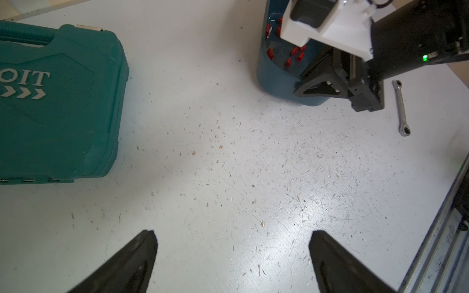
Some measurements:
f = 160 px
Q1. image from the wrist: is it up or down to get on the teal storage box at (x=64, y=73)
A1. up

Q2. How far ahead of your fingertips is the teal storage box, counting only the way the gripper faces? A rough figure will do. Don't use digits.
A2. one hundred fifty-two millimetres

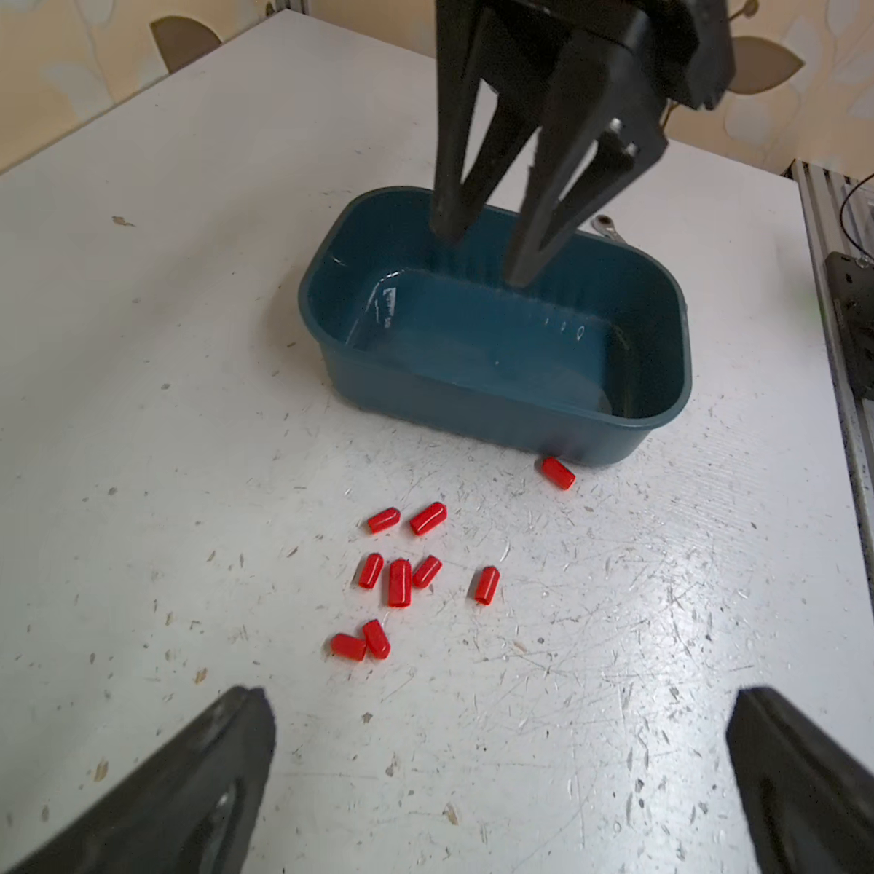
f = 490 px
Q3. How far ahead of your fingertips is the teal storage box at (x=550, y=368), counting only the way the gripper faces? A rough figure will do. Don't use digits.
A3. two hundred ninety-three millimetres

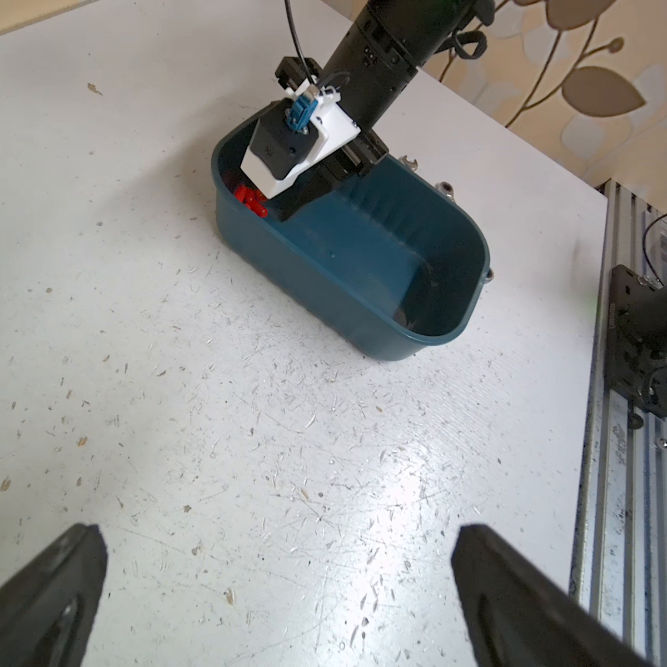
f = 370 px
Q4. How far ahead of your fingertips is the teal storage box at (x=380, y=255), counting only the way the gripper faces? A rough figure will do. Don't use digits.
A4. three hundred seventeen millimetres

